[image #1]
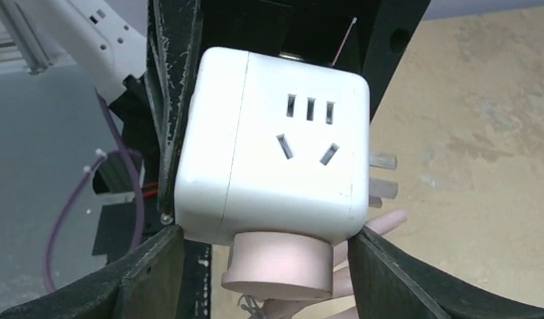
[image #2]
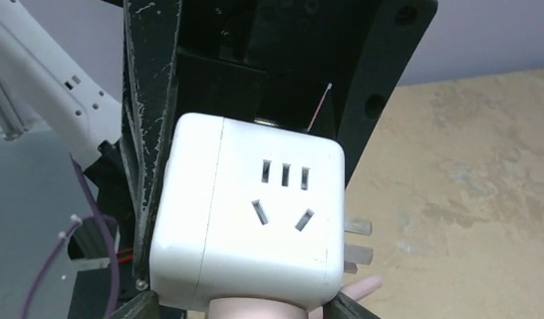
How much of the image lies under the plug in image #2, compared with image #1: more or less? Less.
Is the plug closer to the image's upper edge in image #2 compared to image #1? No.
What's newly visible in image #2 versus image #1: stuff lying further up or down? Up.
